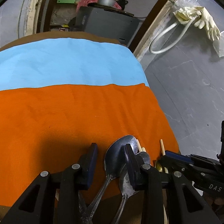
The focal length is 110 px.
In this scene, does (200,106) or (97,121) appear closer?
(97,121)

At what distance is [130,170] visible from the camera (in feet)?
0.267

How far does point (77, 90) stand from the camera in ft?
0.472

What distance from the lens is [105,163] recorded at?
0.107m

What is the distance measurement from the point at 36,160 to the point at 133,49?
32.70 inches

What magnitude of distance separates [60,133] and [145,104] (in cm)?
14.6

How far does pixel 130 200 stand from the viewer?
0.295 ft

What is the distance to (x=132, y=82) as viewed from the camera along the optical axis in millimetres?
202

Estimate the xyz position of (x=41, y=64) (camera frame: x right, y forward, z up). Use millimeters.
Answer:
(-119, 138, 85)

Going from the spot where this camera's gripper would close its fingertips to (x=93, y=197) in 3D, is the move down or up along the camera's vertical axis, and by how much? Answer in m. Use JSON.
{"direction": "down", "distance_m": 0.042}

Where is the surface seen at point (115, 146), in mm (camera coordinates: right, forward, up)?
(5, 120, -40)

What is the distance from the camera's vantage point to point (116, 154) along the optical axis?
0.376 feet

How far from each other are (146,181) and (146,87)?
0.190 meters

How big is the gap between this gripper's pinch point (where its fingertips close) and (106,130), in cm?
2.3

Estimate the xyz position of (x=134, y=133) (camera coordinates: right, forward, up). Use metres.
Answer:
(0.032, 0.146, -0.030)

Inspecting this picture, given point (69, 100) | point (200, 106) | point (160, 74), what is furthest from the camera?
point (160, 74)

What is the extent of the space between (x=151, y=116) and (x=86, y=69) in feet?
0.460

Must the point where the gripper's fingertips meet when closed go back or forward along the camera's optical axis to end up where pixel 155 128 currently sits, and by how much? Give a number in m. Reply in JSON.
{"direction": "forward", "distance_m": 0.043}

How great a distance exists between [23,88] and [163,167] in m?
0.236

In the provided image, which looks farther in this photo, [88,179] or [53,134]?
[53,134]

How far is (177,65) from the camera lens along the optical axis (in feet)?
1.762

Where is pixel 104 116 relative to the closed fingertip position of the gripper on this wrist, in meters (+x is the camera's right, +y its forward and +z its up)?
(-0.008, 0.013, 0.039)

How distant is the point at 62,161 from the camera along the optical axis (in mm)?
91

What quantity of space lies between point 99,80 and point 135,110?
0.259 ft

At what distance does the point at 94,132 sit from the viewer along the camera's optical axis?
4.84 inches

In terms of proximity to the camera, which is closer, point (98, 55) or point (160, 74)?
point (98, 55)

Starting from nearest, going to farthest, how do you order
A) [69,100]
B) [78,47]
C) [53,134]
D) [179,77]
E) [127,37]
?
1. [53,134]
2. [69,100]
3. [78,47]
4. [179,77]
5. [127,37]
